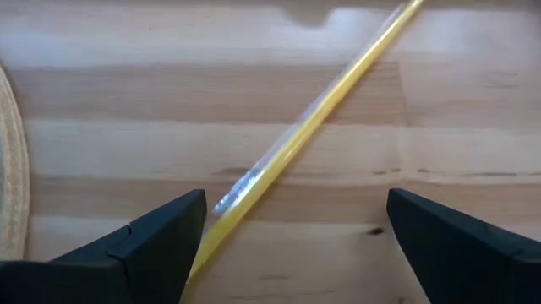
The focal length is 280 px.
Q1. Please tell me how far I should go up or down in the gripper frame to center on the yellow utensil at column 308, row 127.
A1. 2.3 centimeters up.

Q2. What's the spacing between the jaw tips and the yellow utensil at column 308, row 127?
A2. 3.5 centimeters.

